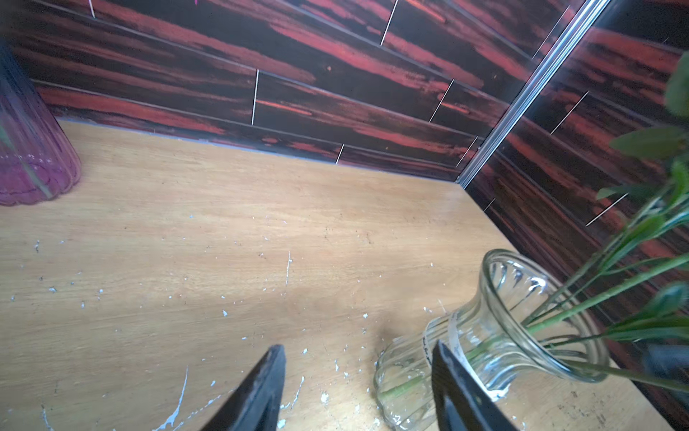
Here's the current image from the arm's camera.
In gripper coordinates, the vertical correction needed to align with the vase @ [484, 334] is 0.06 meters down.
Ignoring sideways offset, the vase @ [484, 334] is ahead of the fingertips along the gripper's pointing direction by 0.06 meters.
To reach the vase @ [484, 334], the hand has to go right.
